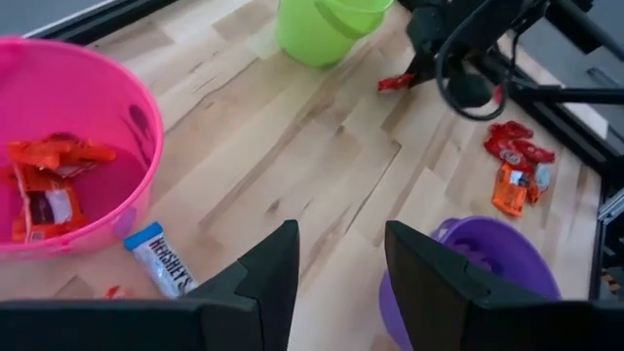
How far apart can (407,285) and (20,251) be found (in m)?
0.21

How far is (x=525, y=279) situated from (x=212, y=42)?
0.46m

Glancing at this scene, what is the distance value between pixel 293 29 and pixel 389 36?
21.6cm

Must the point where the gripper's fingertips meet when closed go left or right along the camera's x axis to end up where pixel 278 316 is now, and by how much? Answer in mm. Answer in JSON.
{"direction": "left", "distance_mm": 18}

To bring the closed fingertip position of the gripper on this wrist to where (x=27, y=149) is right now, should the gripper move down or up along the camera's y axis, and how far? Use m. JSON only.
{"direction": "up", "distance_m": 0.041}

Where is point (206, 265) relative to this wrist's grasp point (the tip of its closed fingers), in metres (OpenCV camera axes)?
(-0.115, 0.066, 0.196)

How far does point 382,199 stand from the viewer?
40.8cm

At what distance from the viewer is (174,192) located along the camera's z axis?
0.32 meters

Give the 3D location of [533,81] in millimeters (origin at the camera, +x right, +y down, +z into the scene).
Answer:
(435, -193, 621)

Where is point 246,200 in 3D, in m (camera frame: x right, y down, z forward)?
(-0.074, 0.024, 0.344)

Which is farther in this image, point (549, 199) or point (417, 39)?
point (549, 199)

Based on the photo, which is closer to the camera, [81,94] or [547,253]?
[81,94]

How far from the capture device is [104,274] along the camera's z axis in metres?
0.27

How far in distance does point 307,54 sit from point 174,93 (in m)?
0.18

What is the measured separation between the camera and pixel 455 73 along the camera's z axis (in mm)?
405

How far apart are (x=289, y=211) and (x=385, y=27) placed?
0.39m

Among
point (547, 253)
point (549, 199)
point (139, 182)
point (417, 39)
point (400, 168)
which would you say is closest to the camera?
point (139, 182)

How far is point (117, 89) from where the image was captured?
0.24 metres

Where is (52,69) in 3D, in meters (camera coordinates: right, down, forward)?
(-0.193, -0.080, 0.230)

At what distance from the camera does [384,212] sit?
40.1 cm

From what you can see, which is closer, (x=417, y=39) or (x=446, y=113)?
(x=417, y=39)

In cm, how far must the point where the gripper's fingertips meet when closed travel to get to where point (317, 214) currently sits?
25.9

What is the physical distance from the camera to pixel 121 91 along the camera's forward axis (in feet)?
0.80

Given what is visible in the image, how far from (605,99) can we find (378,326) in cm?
53.9

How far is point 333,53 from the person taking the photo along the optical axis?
42.4 centimetres

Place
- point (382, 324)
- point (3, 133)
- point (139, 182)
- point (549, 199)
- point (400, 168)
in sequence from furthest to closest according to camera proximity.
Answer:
point (549, 199) → point (400, 168) → point (382, 324) → point (139, 182) → point (3, 133)

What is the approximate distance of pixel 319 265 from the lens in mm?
345
